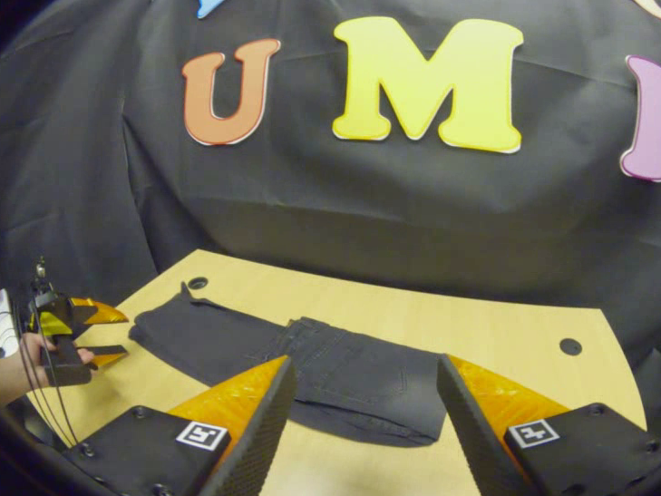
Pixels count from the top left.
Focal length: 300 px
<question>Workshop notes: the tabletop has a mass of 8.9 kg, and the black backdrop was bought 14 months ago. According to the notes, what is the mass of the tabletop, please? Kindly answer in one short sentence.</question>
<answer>The tabletop has a mass of 8.9 kg.</answer>
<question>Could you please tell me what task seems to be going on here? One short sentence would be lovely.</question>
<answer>Someone seems to be using hand-held grippers to fold a garment on a table.</answer>
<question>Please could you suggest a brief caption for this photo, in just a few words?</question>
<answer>Grippers and dark clothing beneath colourful letters</answer>
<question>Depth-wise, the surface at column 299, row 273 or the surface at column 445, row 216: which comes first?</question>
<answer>the surface at column 445, row 216</answer>
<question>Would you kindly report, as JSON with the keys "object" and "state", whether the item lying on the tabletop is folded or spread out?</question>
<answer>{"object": "dark trousers", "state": "folded"}</answer>
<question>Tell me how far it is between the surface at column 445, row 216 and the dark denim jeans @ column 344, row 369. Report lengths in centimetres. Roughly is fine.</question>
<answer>roughly 37 cm</answer>
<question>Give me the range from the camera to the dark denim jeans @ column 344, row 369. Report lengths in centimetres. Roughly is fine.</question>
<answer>roughly 41 cm</answer>
